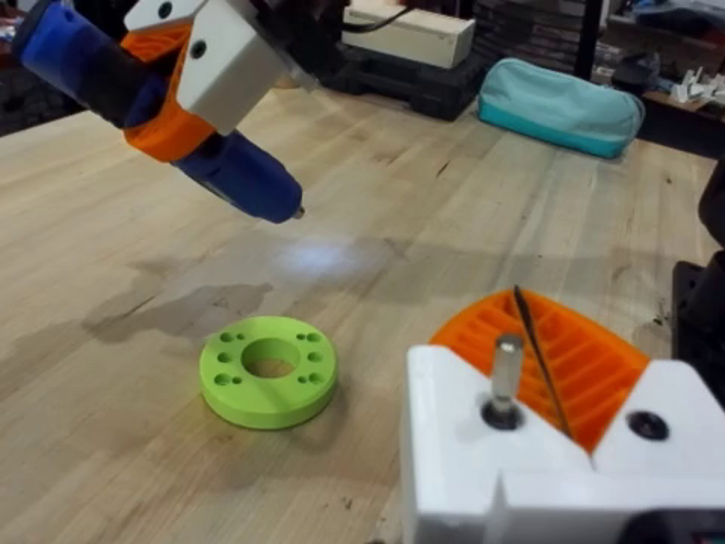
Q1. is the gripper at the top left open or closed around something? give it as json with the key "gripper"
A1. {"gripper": "closed"}

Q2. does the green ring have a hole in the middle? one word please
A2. yes

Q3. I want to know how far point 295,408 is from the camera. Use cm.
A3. ~33.0 centimeters

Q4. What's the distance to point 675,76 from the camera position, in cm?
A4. ~145.8 centimeters

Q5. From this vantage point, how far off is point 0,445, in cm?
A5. ~30.8 centimeters

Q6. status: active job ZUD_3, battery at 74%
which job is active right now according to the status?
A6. the active job is ZUD_3.

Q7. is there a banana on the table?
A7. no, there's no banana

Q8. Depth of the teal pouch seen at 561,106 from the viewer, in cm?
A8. ~79.4 centimeters

